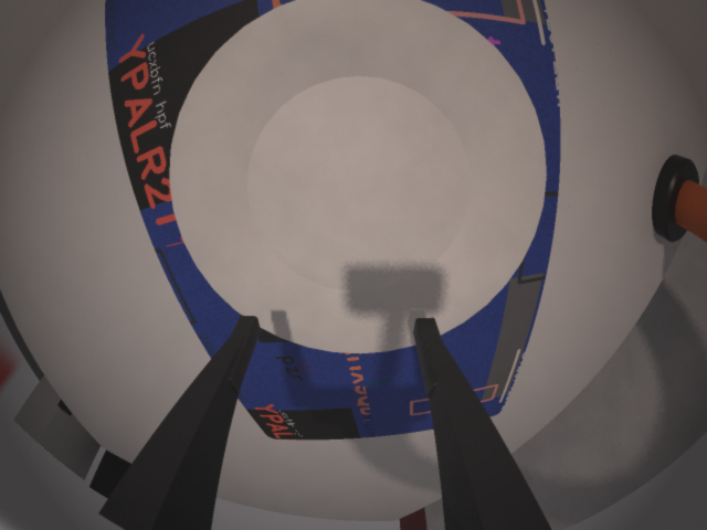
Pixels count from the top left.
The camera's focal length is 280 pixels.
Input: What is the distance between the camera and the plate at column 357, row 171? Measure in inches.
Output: 6.0 inches
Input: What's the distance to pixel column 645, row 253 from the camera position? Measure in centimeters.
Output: 17.9 centimeters
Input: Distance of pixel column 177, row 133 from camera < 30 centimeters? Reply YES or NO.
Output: YES
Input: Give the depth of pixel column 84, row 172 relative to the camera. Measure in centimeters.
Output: 14.5 centimeters
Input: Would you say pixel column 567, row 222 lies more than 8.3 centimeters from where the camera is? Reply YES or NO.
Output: YES
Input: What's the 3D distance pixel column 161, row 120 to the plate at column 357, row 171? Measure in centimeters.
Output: 13.4 centimeters
